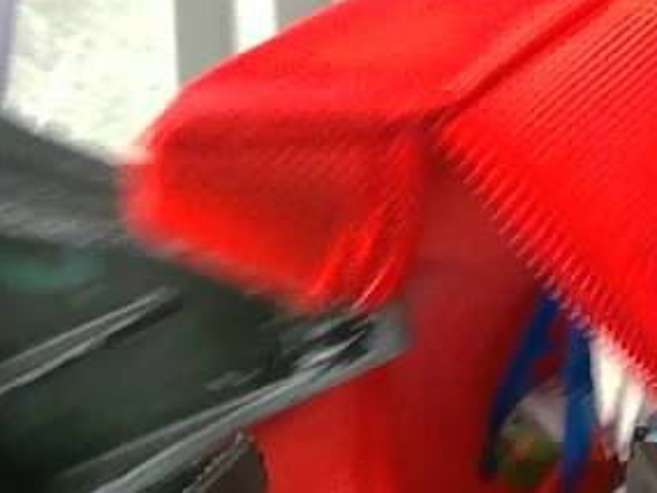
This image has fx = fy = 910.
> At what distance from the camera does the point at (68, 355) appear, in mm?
147
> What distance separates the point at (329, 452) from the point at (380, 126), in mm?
76
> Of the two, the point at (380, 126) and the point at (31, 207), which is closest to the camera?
point at (380, 126)
